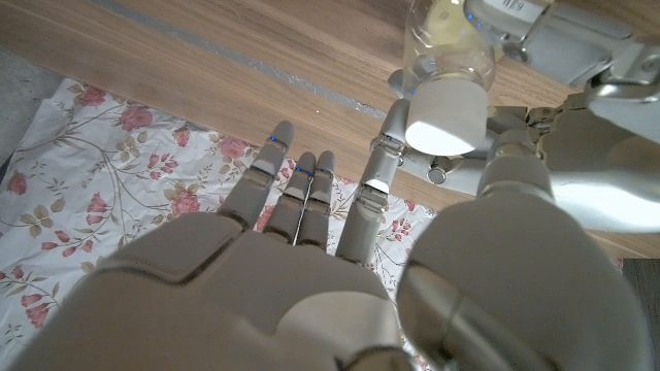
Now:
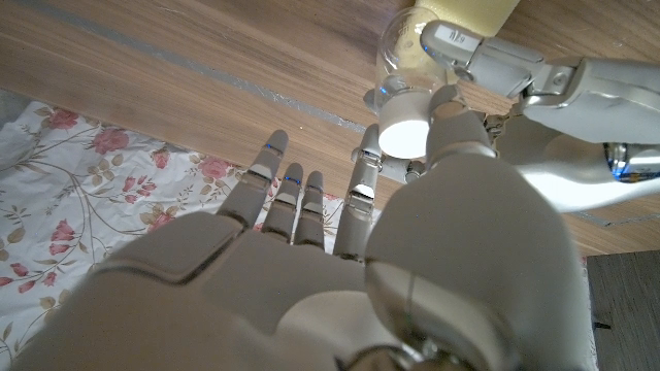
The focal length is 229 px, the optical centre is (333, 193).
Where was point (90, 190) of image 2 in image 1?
[118, 165]
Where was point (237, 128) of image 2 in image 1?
[253, 109]
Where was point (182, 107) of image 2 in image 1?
[199, 87]
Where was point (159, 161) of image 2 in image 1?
[180, 139]
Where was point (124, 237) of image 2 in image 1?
[150, 211]
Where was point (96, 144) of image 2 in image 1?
[122, 122]
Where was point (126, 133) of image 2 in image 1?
[149, 111]
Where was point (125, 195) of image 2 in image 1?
[150, 171]
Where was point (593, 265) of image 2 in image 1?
[631, 265]
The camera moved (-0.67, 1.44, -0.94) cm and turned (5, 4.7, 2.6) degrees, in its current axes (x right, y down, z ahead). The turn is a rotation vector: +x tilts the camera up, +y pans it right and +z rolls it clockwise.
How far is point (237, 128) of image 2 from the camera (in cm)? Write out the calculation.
Same point in image 1: (253, 109)
Lens distortion: small
With the camera's turn undone = (253, 109) rotated by (-5, -4.7, -2.6) degrees = (230, 133)
Parallax in x = 230 - 237 = -7 px, too small to triangulate
Estimated depth ≈ 41.3 cm
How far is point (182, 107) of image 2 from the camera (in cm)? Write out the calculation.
Same point in image 1: (199, 87)
Lens distortion: small, but non-square pixels can throw off triangulation
Estimated depth ≈ 38.7 cm
